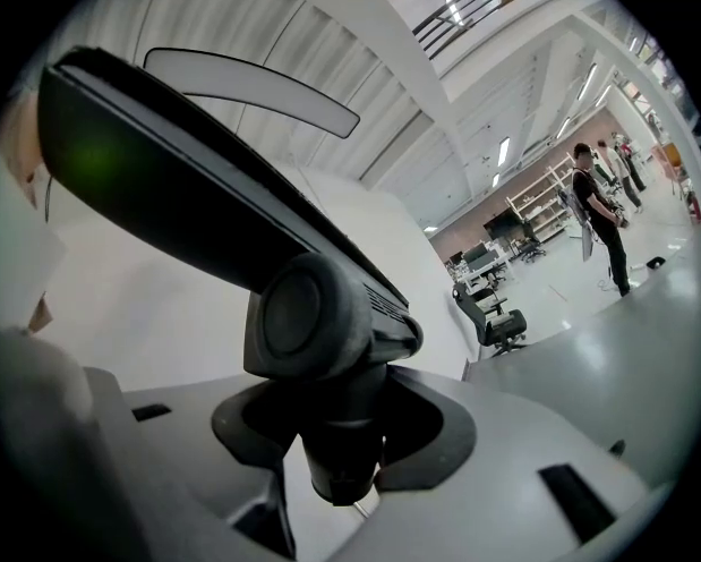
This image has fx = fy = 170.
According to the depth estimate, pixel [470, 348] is 6 ft from the camera.
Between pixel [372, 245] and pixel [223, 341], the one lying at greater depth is pixel [372, 245].
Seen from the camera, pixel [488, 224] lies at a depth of 14 ft.
